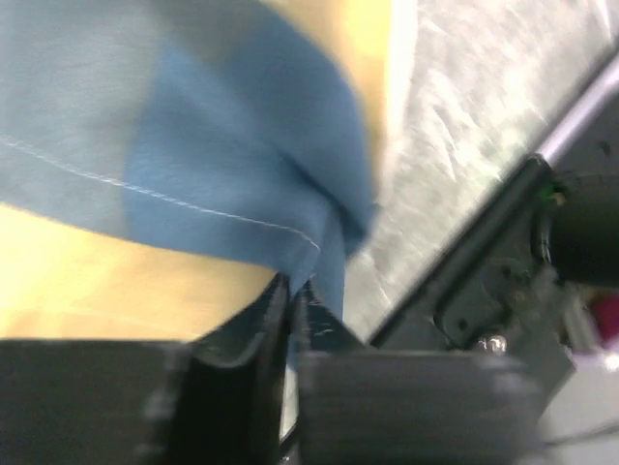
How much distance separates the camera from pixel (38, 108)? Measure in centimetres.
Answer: approx. 14.7cm
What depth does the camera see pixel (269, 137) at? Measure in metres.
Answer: approx. 0.171m
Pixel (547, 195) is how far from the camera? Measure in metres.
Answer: approx. 0.218m
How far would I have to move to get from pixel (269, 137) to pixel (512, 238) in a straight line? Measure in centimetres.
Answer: approx. 15.0cm
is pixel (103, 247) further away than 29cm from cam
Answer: no
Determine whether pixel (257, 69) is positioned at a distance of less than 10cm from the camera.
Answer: no
